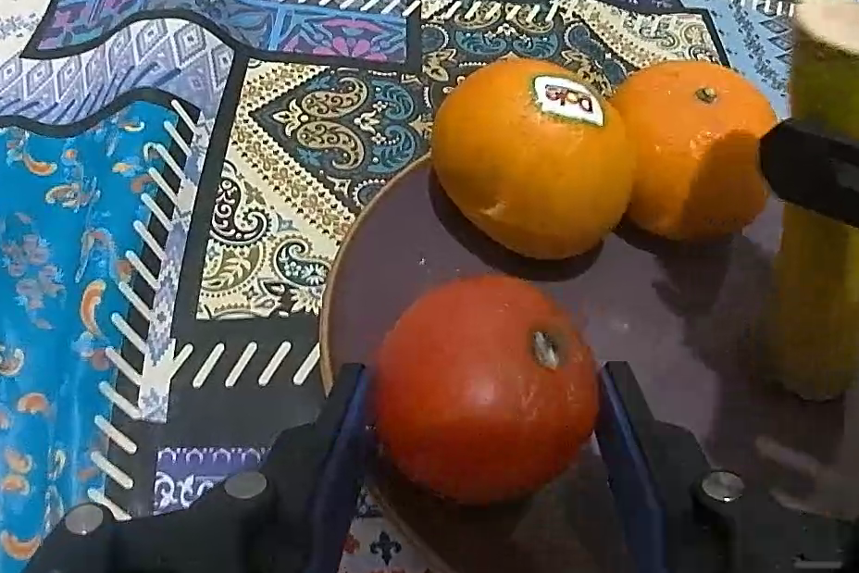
Input: Pick the farther one: the red tomato or the dark round plate.
Output: dark round plate
Input: What would you say the width of the red tomato is, in inches? Digits only.
Output: 1.6
Input: Tell me the distance from the viewpoint to the small orange seen at column 697, row 121. I need it in inches. Digits only.
Output: 6.7
